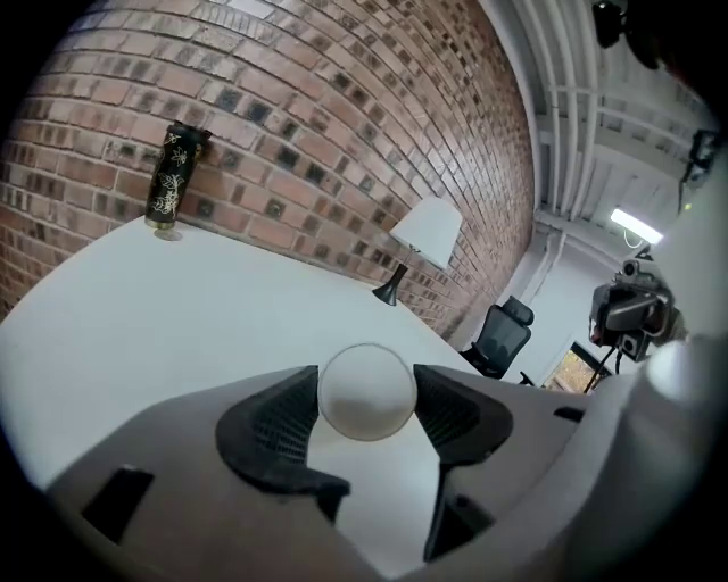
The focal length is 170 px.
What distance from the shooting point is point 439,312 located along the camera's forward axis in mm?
1258

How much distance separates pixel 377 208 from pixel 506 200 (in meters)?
1.228

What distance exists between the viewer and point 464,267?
112.3 centimetres

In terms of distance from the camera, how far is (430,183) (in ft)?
1.879

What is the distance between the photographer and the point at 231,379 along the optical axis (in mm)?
115

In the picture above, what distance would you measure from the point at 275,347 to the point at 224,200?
0.358m

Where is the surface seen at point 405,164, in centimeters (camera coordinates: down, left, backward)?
(-40.1, -13.2, -48.0)

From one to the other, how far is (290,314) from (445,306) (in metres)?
1.262

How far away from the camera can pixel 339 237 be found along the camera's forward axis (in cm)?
50.5

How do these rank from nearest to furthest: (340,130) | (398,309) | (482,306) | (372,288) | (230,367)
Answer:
1. (230,367)
2. (340,130)
3. (398,309)
4. (372,288)
5. (482,306)

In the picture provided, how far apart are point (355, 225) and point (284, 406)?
1.681 ft

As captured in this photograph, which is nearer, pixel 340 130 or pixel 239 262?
pixel 239 262

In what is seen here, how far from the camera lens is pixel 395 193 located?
0.524m

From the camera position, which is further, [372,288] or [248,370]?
[372,288]

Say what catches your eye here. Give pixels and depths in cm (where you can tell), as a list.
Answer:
- office chair (501, 337): 135.2 cm
- cup (365, 390)

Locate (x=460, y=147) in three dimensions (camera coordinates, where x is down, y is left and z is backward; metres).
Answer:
(-0.588, -0.398, -0.543)

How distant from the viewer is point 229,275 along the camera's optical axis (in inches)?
9.22

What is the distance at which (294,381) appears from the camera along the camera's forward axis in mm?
71
